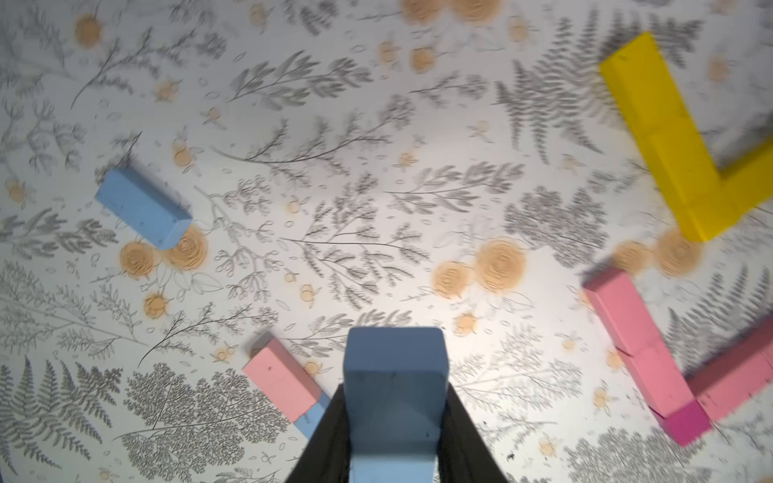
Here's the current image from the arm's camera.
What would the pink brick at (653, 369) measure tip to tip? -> Best guess, 6 cm.
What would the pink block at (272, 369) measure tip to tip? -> Best guess, 6 cm.
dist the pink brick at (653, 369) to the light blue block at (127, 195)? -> 43 cm
